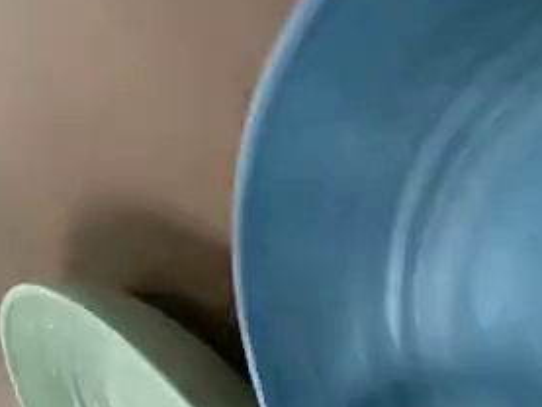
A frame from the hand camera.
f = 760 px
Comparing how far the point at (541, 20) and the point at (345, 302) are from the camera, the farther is the point at (345, 302).
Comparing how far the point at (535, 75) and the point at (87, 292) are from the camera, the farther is the point at (87, 292).
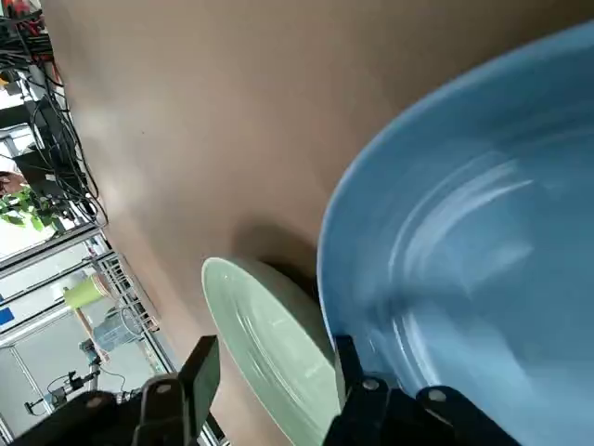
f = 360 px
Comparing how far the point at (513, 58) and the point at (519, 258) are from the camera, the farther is the point at (519, 258).
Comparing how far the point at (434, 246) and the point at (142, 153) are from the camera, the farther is the point at (142, 153).
